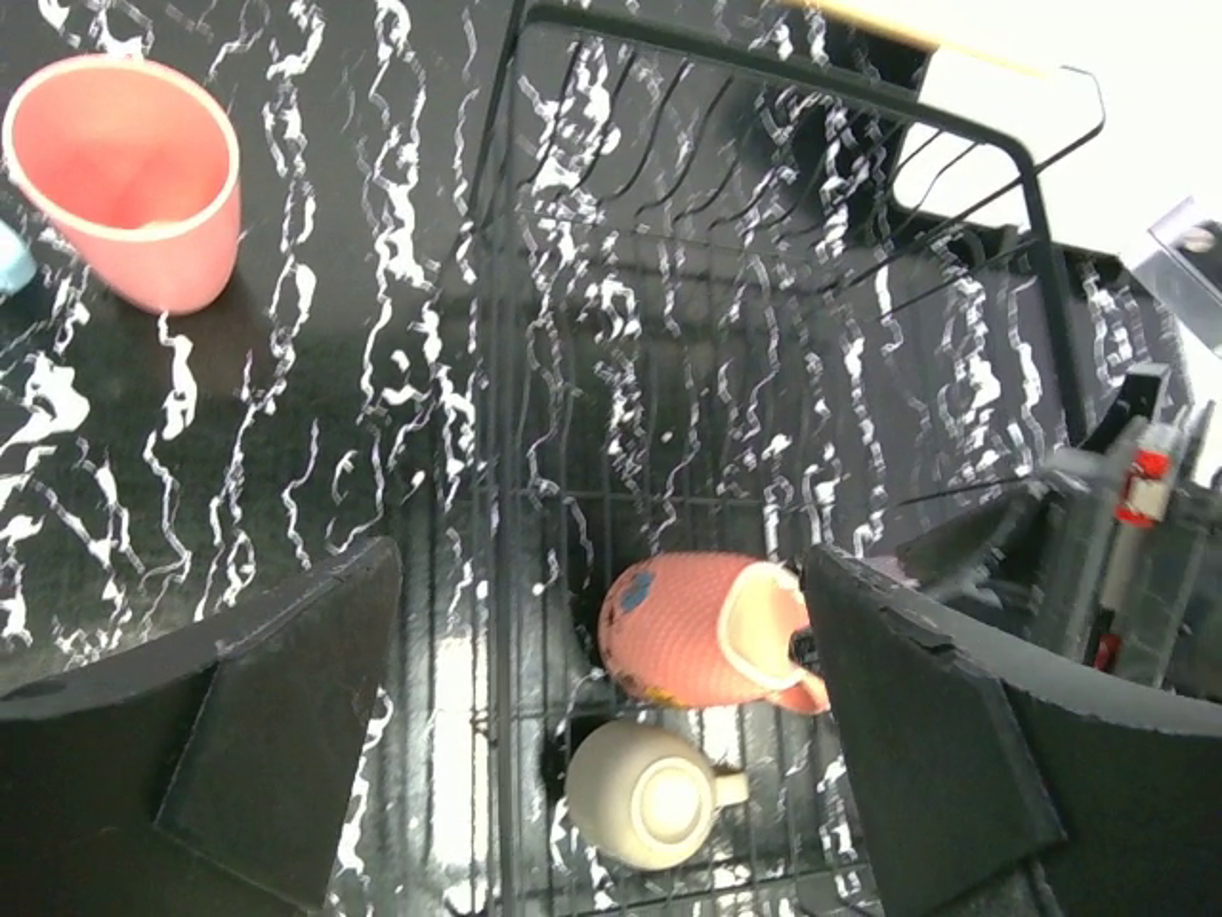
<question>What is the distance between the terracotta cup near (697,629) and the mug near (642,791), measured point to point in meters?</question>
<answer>0.080 metres</answer>
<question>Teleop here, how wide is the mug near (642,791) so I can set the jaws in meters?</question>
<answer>I'd say 0.074 metres.</answer>
